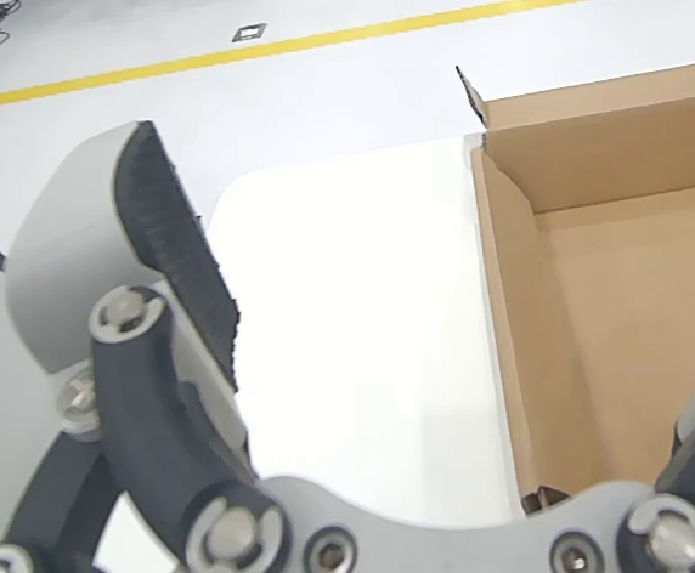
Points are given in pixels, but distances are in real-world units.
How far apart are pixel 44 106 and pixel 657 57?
2205 mm

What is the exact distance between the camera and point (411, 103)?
5.590 feet

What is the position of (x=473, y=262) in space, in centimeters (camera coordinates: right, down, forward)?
(8.5, -1.5, 39.7)

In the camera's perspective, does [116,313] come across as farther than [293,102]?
No

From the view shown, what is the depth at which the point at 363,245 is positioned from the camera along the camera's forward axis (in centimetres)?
43.2

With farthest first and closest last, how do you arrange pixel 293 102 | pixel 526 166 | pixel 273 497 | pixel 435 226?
pixel 293 102
pixel 435 226
pixel 526 166
pixel 273 497

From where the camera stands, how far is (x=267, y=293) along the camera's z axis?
1.417 ft

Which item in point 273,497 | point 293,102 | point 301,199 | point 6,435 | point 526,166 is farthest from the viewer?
point 293,102

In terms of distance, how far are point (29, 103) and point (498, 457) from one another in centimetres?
252.6

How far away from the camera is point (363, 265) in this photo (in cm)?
42.1

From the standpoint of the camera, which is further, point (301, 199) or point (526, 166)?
point (301, 199)

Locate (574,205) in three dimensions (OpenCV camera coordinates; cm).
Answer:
(15.5, -5.2, 38.3)

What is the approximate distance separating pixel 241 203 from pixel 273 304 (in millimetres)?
114

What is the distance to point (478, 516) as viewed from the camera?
11.97 inches

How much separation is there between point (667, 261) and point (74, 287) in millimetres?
336

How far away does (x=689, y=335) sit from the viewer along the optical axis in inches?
11.93

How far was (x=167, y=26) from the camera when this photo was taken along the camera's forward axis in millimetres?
2498

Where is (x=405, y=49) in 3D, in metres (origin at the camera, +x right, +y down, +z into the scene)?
(0.184, -0.801, 1.884)

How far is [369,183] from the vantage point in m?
0.468

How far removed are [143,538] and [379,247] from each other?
0.703 ft

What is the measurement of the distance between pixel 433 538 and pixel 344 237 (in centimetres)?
37.9

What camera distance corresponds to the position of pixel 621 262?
13.55 inches

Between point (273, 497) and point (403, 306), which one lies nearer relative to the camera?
point (273, 497)
